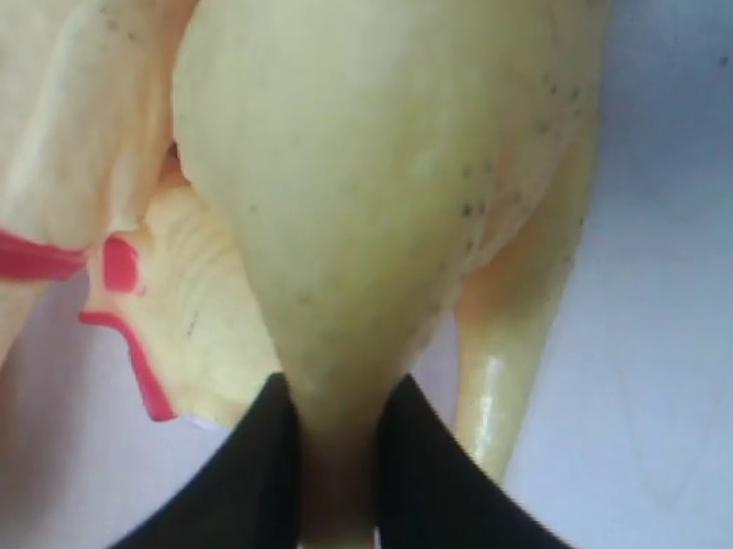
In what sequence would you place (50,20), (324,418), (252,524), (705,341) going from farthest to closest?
(705,341), (50,20), (324,418), (252,524)

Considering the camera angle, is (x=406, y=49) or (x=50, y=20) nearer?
(x=406, y=49)

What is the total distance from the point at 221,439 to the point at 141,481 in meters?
0.028

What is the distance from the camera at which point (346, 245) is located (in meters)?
0.086

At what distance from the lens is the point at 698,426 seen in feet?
0.515

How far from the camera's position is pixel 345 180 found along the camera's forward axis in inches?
3.32

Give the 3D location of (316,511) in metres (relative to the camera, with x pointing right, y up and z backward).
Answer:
(-0.008, -0.035, -0.104)

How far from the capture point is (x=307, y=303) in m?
0.090

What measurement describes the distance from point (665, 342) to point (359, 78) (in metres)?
0.108

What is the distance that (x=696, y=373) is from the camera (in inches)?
6.17

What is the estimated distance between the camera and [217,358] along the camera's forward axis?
15.2cm

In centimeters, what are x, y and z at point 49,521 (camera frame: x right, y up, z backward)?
(-9.3, -7.2, -20.4)

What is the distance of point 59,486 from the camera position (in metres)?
0.202

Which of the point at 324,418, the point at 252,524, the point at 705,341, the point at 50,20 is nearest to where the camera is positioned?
the point at 252,524

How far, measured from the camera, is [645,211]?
0.517 feet

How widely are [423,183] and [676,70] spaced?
0.099m

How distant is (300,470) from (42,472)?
0.447ft

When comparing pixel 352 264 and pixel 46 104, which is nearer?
pixel 352 264

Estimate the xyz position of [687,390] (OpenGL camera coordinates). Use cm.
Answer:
(7.0, -2.5, -15.7)

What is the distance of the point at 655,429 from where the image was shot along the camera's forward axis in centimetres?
15.9

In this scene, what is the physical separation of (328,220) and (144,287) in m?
0.089

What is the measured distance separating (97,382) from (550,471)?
0.411ft

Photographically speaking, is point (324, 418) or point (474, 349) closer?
point (324, 418)
